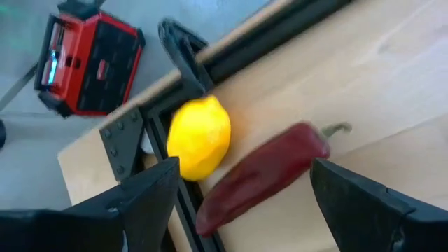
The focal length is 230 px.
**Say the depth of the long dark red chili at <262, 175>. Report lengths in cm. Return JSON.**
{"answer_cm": 15.8}

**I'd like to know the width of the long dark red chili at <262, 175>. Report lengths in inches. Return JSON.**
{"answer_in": 1.3}

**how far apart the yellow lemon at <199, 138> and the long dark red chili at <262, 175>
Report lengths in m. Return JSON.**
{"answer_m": 0.052}

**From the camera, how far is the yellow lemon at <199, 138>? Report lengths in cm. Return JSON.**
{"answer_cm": 16.5}

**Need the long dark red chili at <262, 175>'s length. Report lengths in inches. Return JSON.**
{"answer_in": 5.2}

